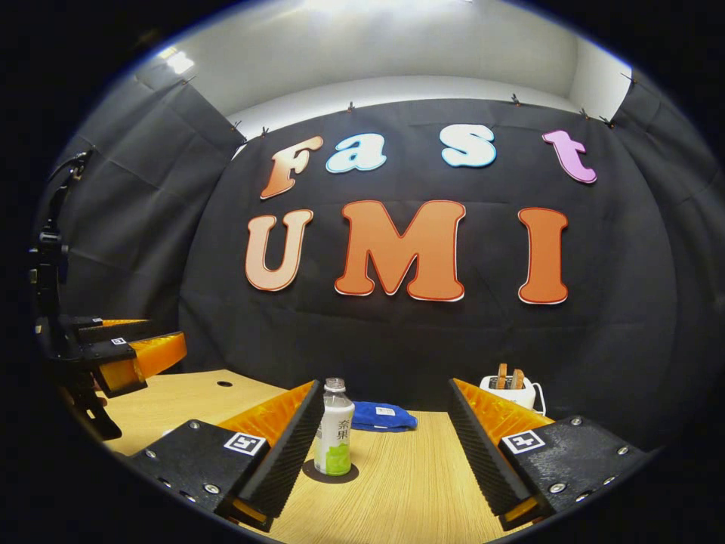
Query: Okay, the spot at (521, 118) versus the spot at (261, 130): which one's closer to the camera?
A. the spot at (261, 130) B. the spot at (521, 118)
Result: B
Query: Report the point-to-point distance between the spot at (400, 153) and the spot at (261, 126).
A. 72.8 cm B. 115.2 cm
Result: B
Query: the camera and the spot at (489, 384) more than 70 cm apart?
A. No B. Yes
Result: A
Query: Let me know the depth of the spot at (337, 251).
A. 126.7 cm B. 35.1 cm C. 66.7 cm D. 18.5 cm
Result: C
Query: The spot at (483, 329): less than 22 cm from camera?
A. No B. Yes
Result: A
